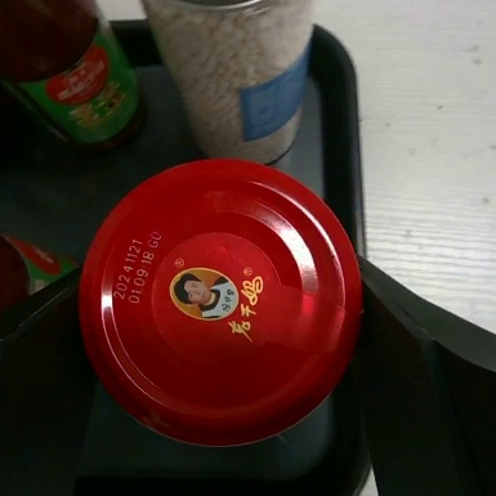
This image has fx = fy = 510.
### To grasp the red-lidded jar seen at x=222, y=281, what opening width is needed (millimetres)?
roughly 61 mm

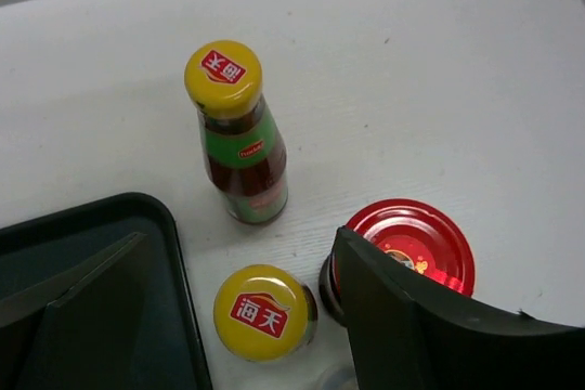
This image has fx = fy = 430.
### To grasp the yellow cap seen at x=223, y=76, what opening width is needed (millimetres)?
roughly 32 mm

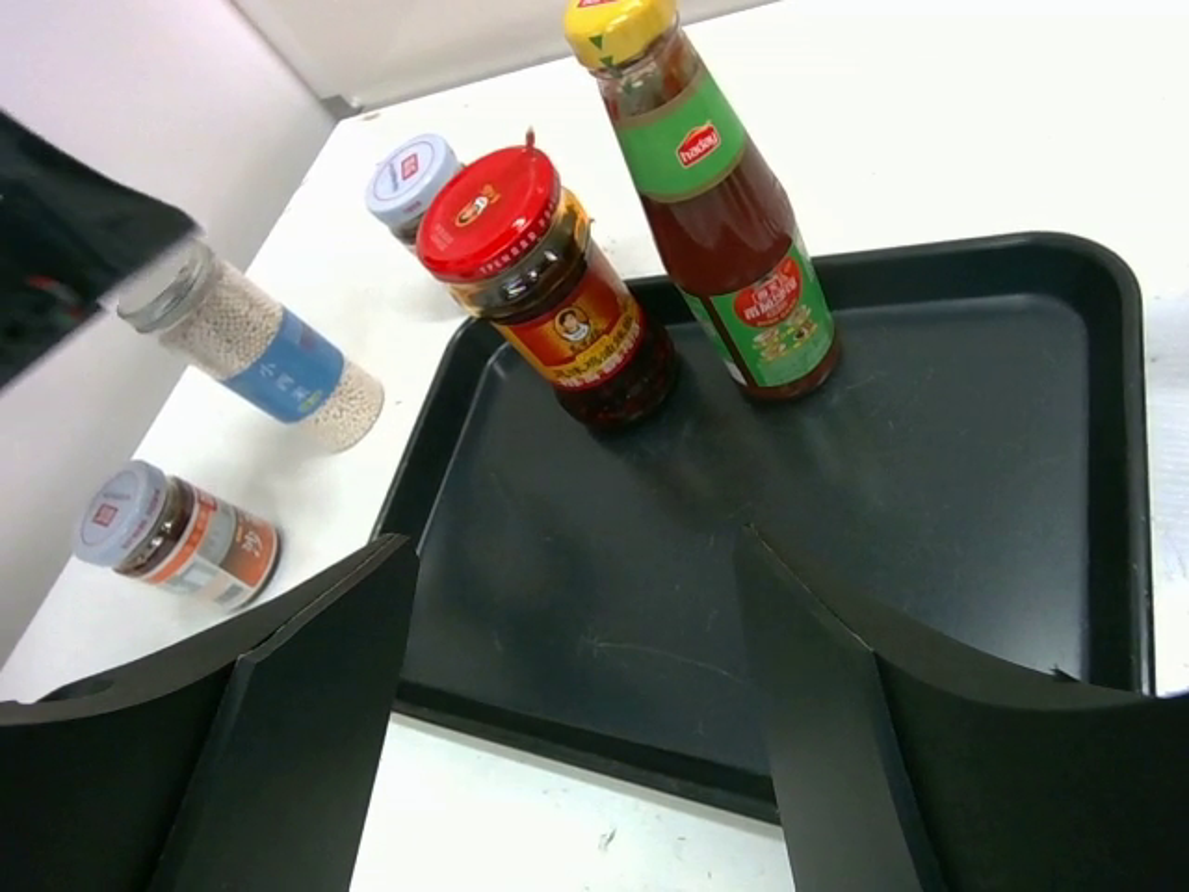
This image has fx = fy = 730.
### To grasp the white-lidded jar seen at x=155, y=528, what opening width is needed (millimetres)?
roughly 59 mm

